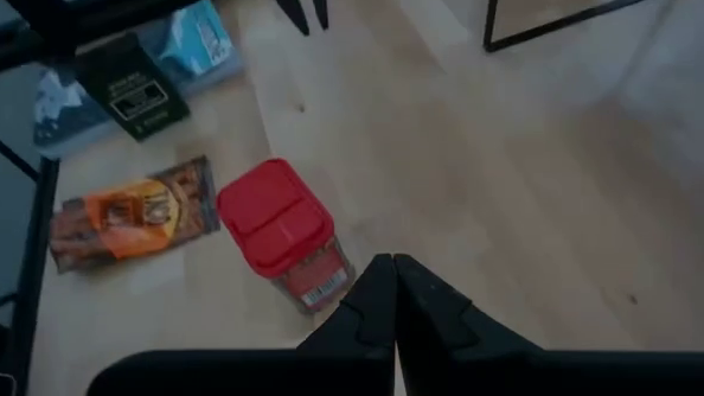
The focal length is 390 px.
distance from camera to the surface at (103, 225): 301 mm
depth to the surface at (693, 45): 326 mm
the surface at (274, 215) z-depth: 206 mm
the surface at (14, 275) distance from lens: 315 mm
